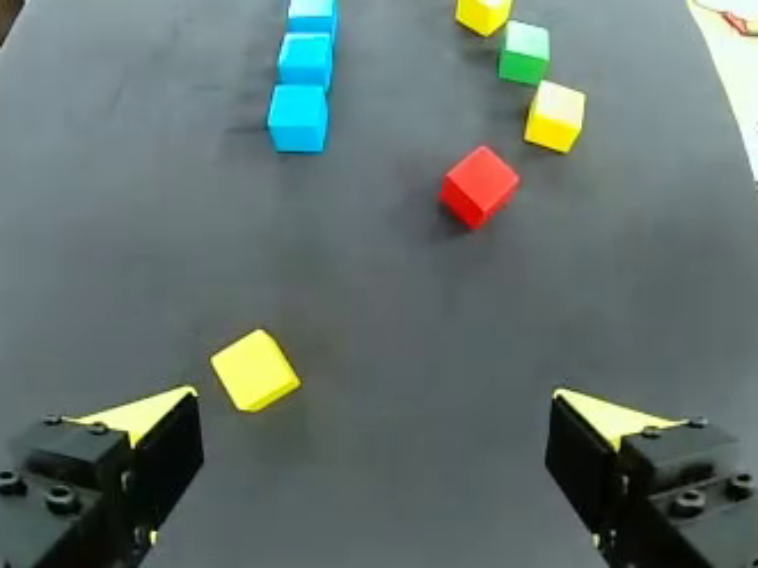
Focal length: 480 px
In the camera's image, would moving the red cube near (479, 186) straight to the left head it toward the yellow cube near (255, 372)? -> yes
If the blue cube near (296, 106) were moved slightly leftward in the frame, would it get farther from the red cube near (479, 186) in the image? -> yes
In top-left-origin pixel coordinates, is the y of the yellow cube near (255, 372) minus the y of the blue cube near (296, 106) negative or positive? -> positive
